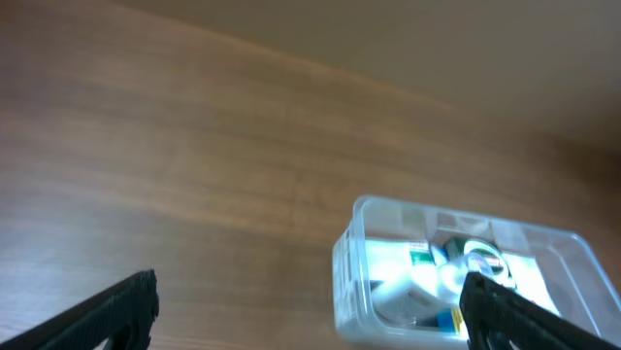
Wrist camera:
In this photo, of pixel (x=450, y=96) and pixel (x=339, y=22), the one closer to the camera is pixel (x=339, y=22).
Comparing pixel (x=86, y=310) and pixel (x=21, y=253), the smaller distance from the camera belongs to pixel (x=86, y=310).
As far as I can tell, pixel (x=545, y=79) is 633 mm from the camera.
